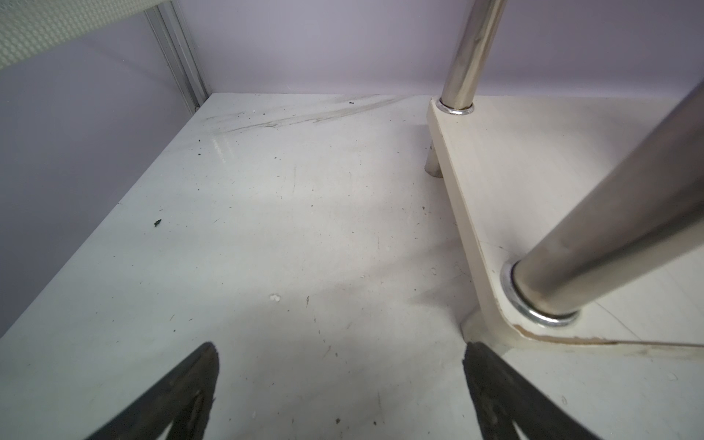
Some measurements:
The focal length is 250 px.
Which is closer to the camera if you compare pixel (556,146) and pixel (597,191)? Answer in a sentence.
Pixel (597,191) is the nearer one.
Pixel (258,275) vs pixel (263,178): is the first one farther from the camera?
No.
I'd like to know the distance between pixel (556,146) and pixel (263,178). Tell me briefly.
About 251 millimeters, straight-line.
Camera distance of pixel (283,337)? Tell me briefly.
Approximately 162 millimeters.
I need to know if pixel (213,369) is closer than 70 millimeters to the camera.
No.
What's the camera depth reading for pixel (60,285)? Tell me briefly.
Looks like 190 millimeters.
